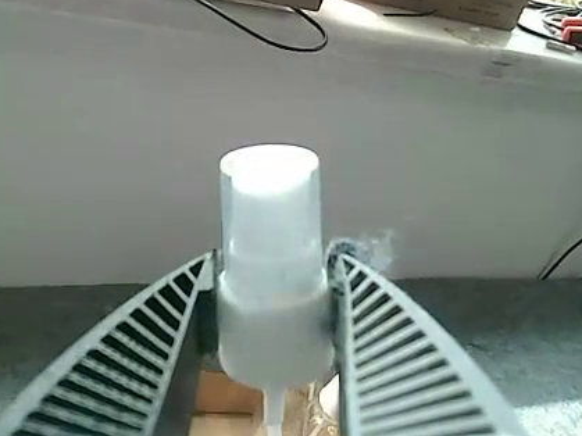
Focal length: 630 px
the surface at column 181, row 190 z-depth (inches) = 20.1
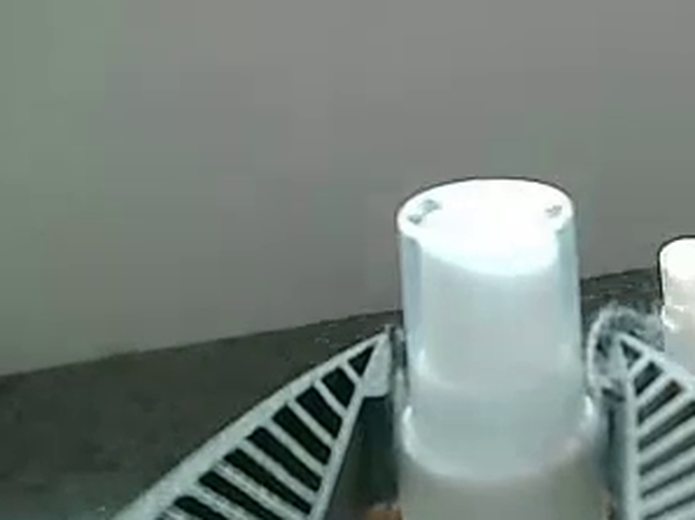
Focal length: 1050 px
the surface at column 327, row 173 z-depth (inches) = 19.7
